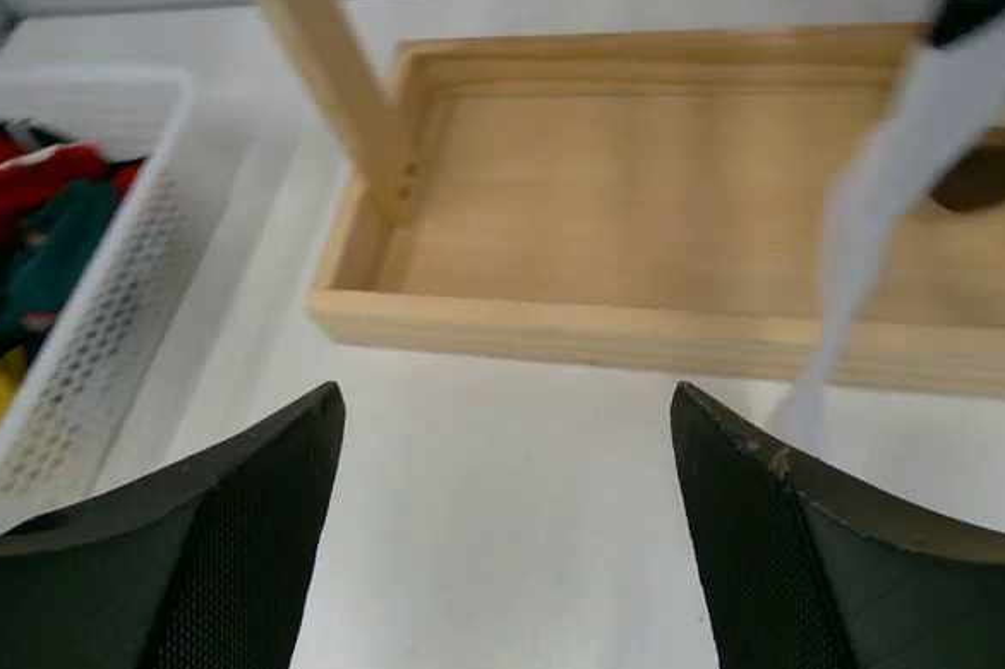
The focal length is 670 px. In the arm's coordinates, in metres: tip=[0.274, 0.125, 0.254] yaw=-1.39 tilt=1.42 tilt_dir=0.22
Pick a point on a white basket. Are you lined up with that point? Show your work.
White basket: pixel (38, 464)
Where the gripper would land if it went straight down: (603, 576)
Error right in the image ≈ -0.314 m
Error up in the image ≈ 0.058 m
Image right, in the arm's axes = (cos(yaw), sin(yaw)) = (cos(-1.39), sin(-1.39)) = (0.180, -0.984)
Image up, in the arm's axes = (-sin(yaw), cos(yaw)) = (0.984, 0.180)
Move = error right × image right + error up × image up = -0.314 × (0.180, -0.984) + 0.058 × (0.984, 0.180) = (0.001, 0.319) m
New position = tip + move = (0.274, 0.125) + (0.001, 0.319) = (0.275, 0.444) m
Length of the move = √(0.001² + 0.319²) = 0.319 m
Lined up (within 0.02 m)? 0.319 ≥ 0.02, so no
